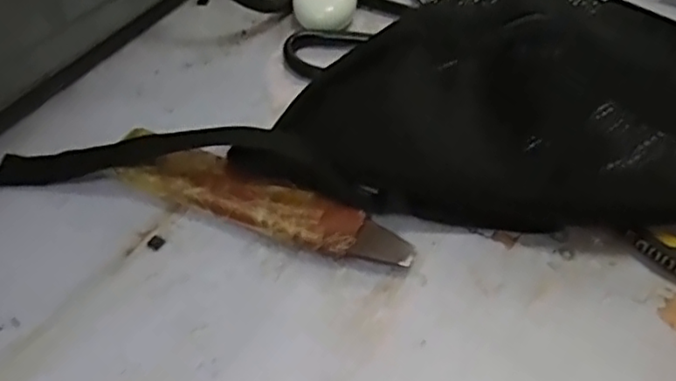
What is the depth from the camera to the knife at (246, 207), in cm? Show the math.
Edge pixels: (140, 165), (410, 264)
Real size across the view ~ 16.1 cm
Size in the image = sqrt((410 - 140)**2 + (264 - 165)**2) = 288 px
Focal length ~ 650 px
Depth = focal length * real size / size in the image = 650 * 16.1 / 288 = 36.3 cm
